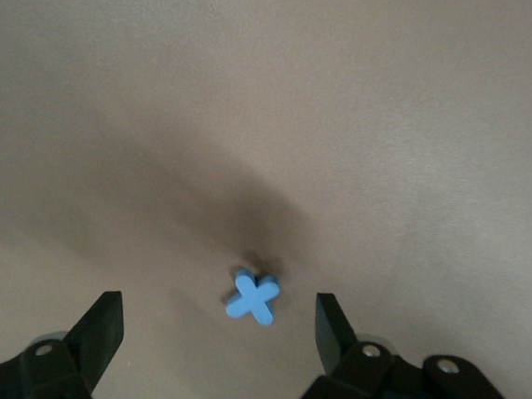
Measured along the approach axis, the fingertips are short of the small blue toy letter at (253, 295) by 1.3 cm.
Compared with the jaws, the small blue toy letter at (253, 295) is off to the right.
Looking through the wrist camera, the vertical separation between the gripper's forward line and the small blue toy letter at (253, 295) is 0.4 cm up.
